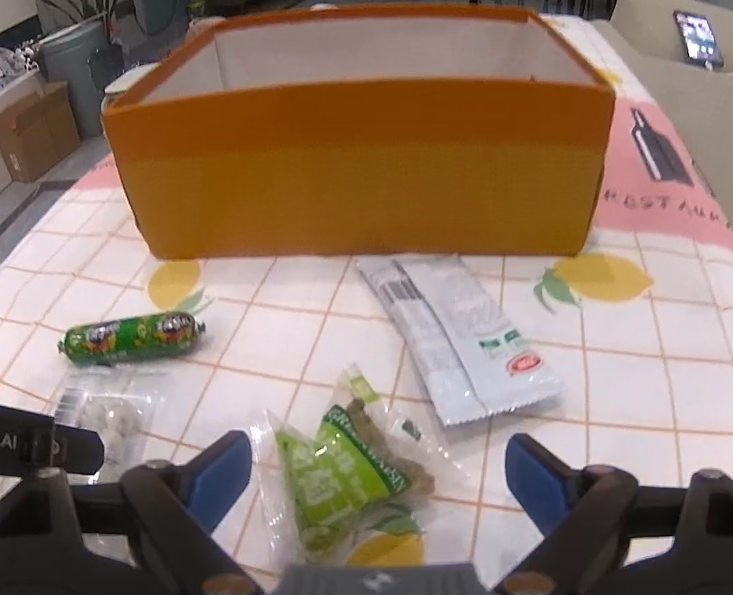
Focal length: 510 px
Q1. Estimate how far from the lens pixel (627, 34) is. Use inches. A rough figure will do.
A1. Estimated at 32 in.

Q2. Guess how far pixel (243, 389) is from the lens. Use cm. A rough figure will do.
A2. Maybe 25 cm.

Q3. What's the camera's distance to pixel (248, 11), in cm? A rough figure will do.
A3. 284 cm, roughly.

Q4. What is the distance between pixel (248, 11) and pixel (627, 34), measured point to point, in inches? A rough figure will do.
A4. About 108 in, straight-line.

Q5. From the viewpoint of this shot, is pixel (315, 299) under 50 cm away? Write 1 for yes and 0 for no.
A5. 1

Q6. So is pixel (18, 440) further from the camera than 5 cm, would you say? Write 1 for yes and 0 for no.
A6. 1

